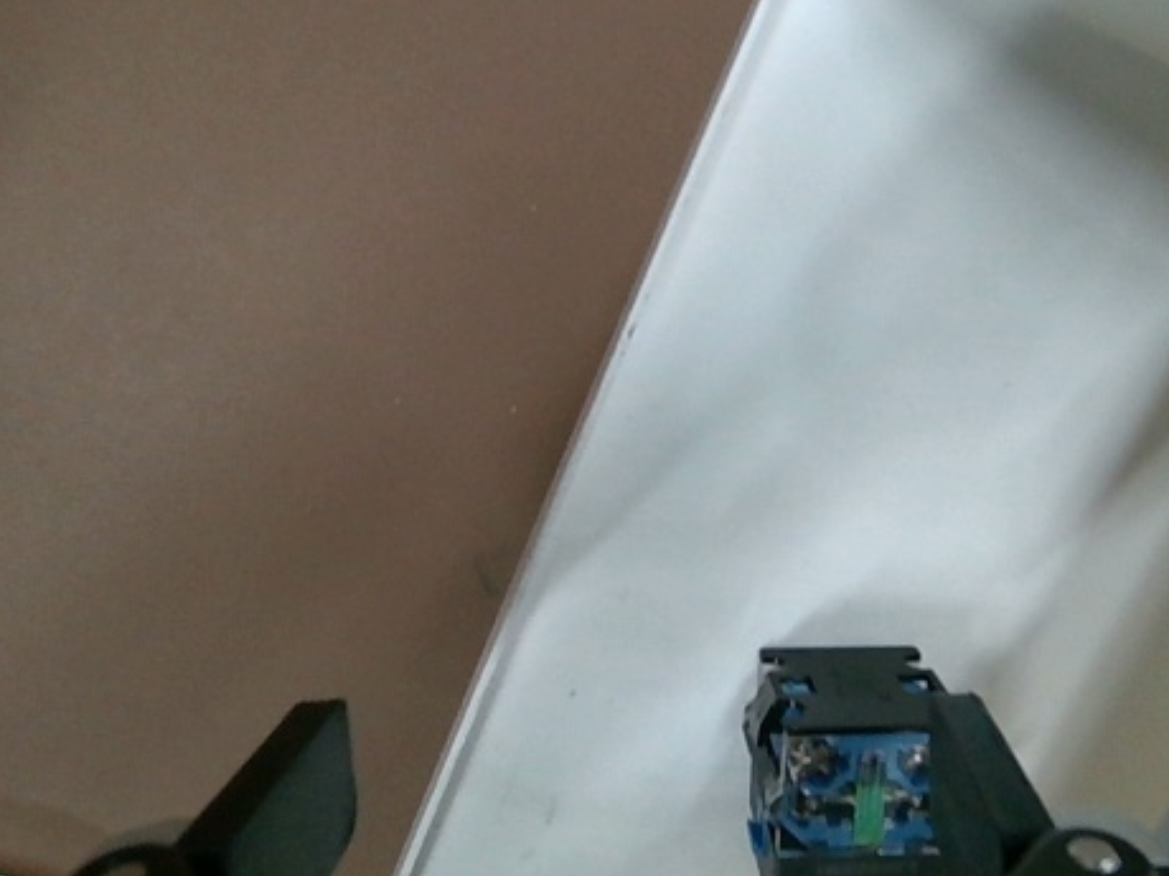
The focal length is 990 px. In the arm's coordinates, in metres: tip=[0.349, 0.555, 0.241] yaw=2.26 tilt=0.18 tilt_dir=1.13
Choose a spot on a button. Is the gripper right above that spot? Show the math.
Button: at (860, 808)
Spot straight below the gripper: (637, 640)
Offset right in the picture ≈ 0.037 m
Offset up in the picture ≈ -0.018 m
Picture right, in the arm's axes = (cos(yaw), sin(yaw)) = (cos(2.26), sin(2.26)) = (-0.636, 0.772)
Picture up, in the arm's axes = (-sin(yaw), cos(yaw)) = (-0.772, -0.636)
Move = offset right · picture right + offset up · picture up = 0.037 · (-0.636, 0.772) + (-0.018) · (-0.772, -0.636) = (-0.010, 0.040) m
New position = tip + move = (0.349, 0.555) + (-0.010, 0.040) = (0.339, 0.595) m
Length of the move = √((-0.010)² + 0.040²) = 0.041 m
Lined up (within 0.02 m)? 0.041 ≥ 0.02, so no
